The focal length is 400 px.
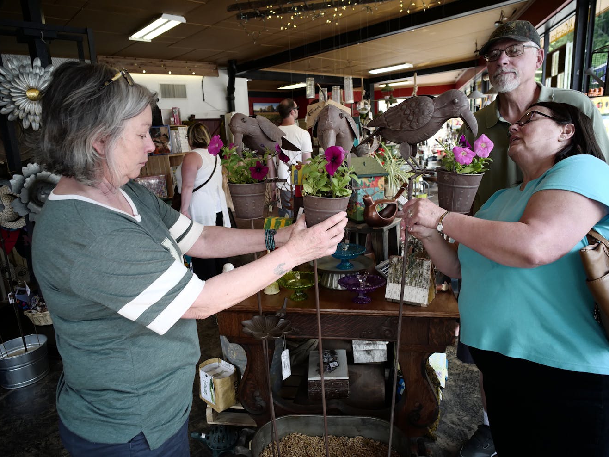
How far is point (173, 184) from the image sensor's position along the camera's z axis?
7221 mm

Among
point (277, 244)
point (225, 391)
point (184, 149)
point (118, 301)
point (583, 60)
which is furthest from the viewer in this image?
point (184, 149)

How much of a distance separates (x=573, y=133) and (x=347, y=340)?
1.77 m

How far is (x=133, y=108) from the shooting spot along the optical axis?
3.47 feet

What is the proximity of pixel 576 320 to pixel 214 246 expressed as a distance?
1204 millimetres

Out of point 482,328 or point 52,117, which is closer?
point 52,117

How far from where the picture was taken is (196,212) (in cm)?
344

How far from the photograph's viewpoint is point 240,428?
225 cm

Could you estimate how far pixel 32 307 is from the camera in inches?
134

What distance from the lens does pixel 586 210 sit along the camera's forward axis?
101 cm

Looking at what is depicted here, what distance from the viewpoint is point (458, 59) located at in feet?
35.0

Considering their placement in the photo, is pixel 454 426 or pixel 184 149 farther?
pixel 184 149

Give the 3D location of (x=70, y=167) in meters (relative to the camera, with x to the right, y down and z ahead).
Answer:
(-0.60, -0.16, 1.01)

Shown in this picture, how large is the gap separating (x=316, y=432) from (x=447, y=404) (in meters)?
1.02

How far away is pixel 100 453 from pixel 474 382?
2489 millimetres

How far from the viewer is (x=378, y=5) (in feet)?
16.9

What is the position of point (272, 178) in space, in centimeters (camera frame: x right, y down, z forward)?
(-13, -21, 162)

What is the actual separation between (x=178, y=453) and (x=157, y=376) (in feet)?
0.97

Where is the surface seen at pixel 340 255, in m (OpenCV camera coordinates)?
(0.18, 0.13, 2.01)

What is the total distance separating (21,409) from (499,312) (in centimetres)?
305

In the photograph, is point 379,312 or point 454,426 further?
point 454,426

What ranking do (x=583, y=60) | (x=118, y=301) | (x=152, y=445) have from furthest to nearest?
(x=583, y=60)
(x=152, y=445)
(x=118, y=301)

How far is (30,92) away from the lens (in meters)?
2.52
